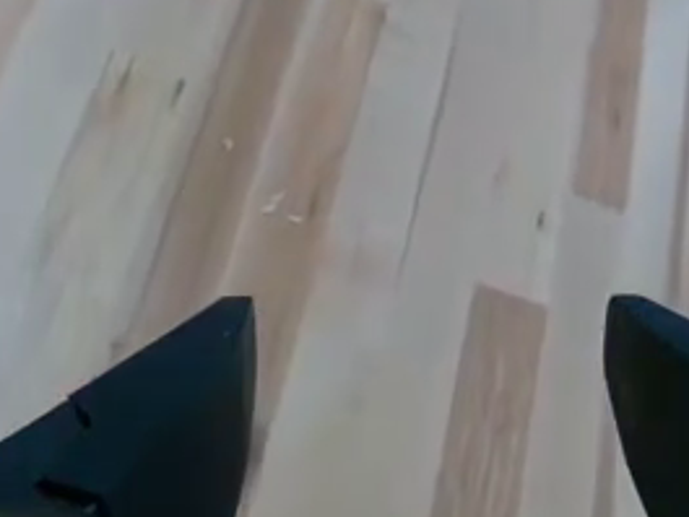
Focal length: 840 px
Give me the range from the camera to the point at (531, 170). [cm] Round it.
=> 50 centimeters.
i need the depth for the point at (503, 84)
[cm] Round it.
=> 51 centimeters.
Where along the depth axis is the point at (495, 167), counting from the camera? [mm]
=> 487 millimeters.
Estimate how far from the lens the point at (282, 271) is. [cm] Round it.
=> 42 centimeters.
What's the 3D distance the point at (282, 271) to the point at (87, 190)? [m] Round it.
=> 0.10 meters.
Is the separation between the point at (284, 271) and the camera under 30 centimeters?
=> No.
